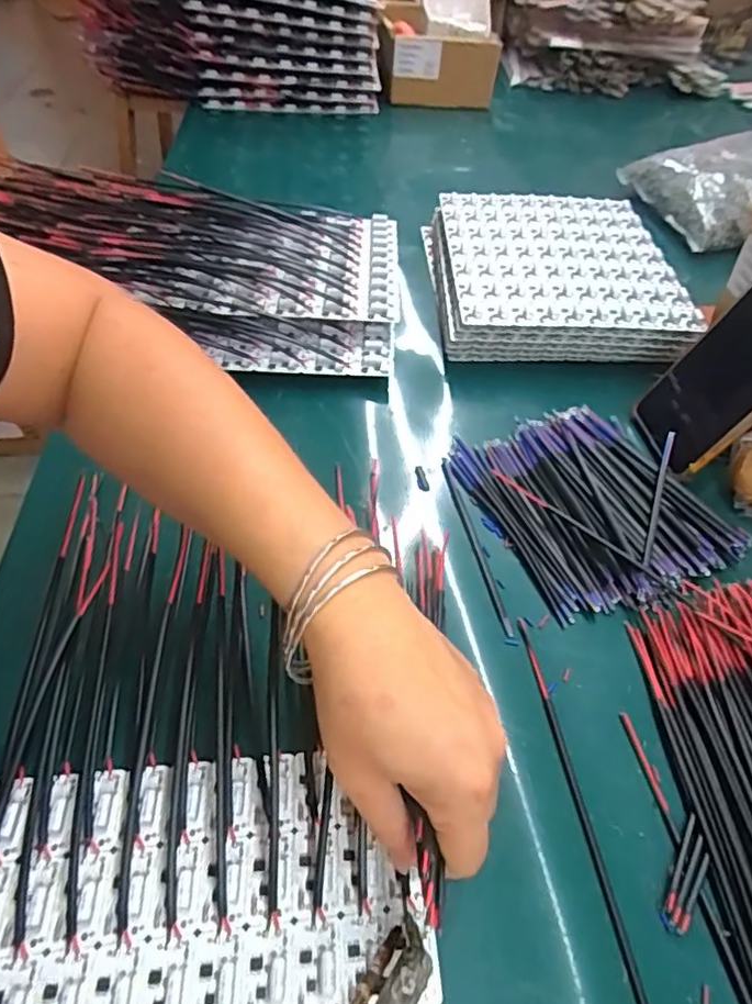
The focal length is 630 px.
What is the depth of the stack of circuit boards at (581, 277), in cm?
58.4
